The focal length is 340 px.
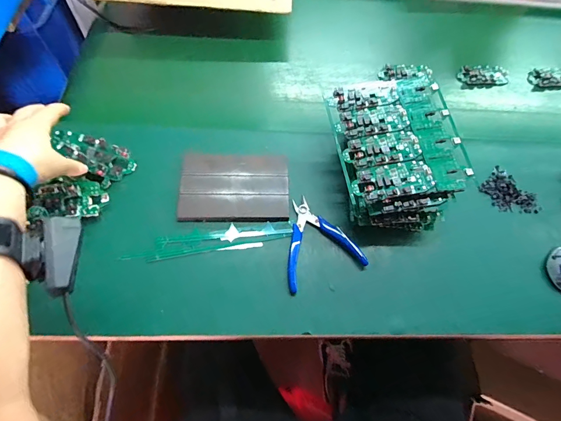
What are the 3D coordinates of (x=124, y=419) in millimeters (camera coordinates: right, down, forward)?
(-285, 382, 632)

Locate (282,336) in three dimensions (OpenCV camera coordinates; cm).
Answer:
(0.3, 14.9, 39.9)

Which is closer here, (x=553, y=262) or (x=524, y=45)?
(x=553, y=262)

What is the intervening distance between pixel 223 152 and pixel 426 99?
11.98 inches

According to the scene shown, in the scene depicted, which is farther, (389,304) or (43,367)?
(43,367)

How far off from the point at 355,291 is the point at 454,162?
206mm

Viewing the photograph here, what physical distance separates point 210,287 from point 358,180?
227 millimetres

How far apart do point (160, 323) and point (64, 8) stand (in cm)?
82.2

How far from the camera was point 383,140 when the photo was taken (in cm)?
43.6

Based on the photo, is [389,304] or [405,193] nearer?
[405,193]

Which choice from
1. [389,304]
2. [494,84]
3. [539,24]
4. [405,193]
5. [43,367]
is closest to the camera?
[405,193]

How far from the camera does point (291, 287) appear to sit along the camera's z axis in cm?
42.5

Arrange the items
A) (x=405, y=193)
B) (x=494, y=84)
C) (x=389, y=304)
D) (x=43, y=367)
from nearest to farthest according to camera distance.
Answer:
(x=405, y=193) < (x=389, y=304) < (x=43, y=367) < (x=494, y=84)

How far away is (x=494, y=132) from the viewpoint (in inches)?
21.83

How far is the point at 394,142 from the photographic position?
0.435 meters

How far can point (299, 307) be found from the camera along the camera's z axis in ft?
1.370

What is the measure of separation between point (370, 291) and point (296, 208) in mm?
149

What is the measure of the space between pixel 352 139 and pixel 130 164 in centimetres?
31.4

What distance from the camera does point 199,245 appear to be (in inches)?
17.62

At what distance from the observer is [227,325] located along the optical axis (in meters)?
0.413

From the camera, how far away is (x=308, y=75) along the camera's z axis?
23.93 inches

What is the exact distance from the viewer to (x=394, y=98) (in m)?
0.471

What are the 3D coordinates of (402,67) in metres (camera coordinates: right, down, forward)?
(0.231, -0.269, 0.625)
